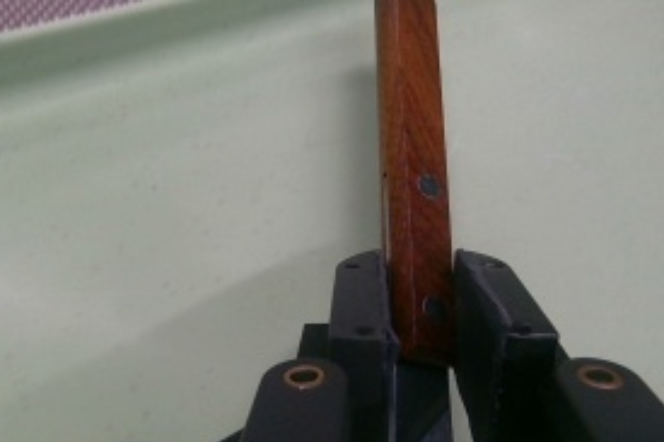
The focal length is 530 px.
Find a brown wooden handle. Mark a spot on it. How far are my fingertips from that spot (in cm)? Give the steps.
Where the fingertips would meet: pixel (411, 299), depth ≈ 11.2 cm
Brown wooden handle: pixel (411, 153), depth ≈ 10.5 cm
Ahead = object depth − fingertip depth = 10.5 − 11.2 = -0.7 cm
Right of the fingertips ≈ 0.0 cm
Down from the fingertips ≈ -2.9 cm
Total distance = √(ahead² + right² + down²) = √((-0.7)² + 0.0² + (-2.9)²) = 3.0 cm
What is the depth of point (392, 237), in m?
0.100
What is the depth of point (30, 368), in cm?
9.6
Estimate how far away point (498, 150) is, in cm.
15.3
